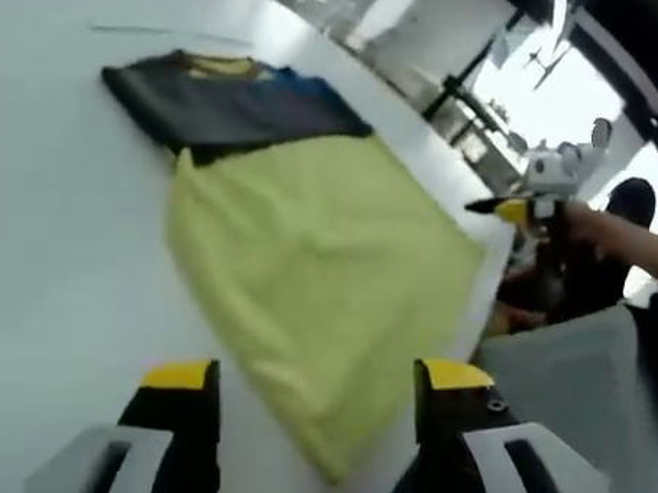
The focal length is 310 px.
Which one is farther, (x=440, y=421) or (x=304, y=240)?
(x=304, y=240)

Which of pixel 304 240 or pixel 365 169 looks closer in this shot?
pixel 304 240

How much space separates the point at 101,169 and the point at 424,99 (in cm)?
227.1

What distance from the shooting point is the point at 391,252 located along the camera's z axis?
27.9cm

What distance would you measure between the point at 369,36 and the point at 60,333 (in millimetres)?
4497

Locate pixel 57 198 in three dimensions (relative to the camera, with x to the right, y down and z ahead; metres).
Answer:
(-0.162, -0.027, 0.128)

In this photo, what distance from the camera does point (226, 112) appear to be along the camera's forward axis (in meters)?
0.26

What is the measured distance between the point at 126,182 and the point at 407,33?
4976 millimetres

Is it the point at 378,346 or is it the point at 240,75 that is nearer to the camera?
the point at 378,346

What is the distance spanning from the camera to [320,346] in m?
0.18

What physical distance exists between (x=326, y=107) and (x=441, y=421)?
39.7cm

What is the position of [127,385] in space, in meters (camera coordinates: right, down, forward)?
(-0.091, 0.065, 0.108)

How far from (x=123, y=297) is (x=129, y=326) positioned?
1.6 centimetres

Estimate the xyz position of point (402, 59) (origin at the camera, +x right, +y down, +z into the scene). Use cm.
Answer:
(112.1, -272.4, 384.5)

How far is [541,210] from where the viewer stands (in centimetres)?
37.4

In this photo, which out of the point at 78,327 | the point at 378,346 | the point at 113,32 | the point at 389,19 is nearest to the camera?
the point at 78,327

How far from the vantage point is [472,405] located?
7.9 cm

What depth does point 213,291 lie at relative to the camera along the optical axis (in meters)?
0.16

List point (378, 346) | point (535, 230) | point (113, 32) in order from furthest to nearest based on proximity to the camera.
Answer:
point (535, 230) → point (113, 32) → point (378, 346)

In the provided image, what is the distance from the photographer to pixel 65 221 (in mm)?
126

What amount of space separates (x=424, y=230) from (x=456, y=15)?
4757mm

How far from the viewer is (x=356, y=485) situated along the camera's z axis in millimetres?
138

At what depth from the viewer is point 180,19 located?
36.5 centimetres
